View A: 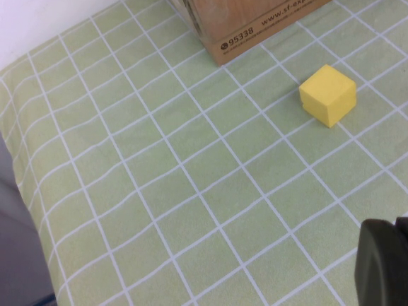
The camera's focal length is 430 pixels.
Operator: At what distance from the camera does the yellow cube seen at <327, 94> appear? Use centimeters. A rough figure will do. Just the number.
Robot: 38
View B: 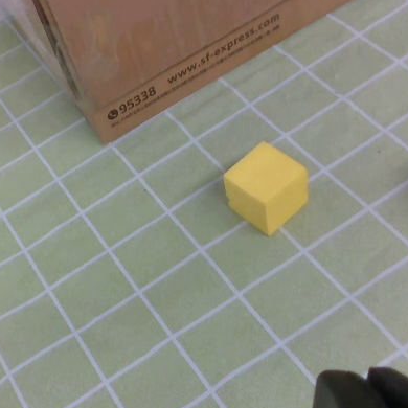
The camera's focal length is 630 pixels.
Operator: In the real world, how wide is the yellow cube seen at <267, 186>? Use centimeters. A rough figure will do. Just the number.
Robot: 5
